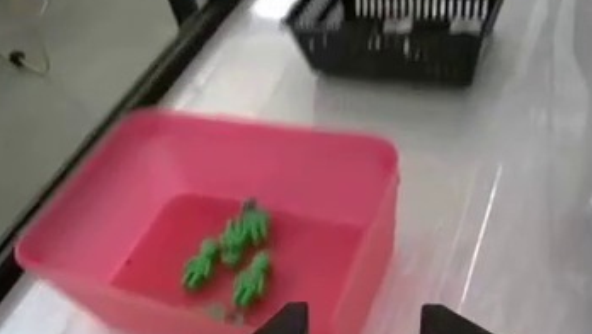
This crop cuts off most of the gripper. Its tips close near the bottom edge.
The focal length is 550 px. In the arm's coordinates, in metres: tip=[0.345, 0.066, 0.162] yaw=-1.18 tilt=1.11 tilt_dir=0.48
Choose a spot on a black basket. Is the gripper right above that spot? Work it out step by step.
Black basket: at (392, 16)
Where the gripper would land: below the picture
Gap right in the picture ≈ 0.031 m
Gap up in the picture ≈ 0.400 m
Picture right, in the arm's axes = (cos(yaw), sin(yaw)) = (cos(-1.18), sin(-1.18)) = (0.381, -0.925)
Picture up, in the arm's axes = (-sin(yaw), cos(yaw)) = (0.925, 0.381)
Move = gap right * picture right + gap up * picture up = 0.031 * (0.381, -0.925) + 0.400 * (0.925, 0.381) = (0.382, 0.124) m
Goal = tip + move = (0.345, 0.066) + (0.382, 0.124) = (0.727, 0.190) m
Length of the move = sqrt(0.382^2 + 0.124^2) = 0.402 m
Lined up (within 0.02 m)? 0.402 >= 0.02, so no
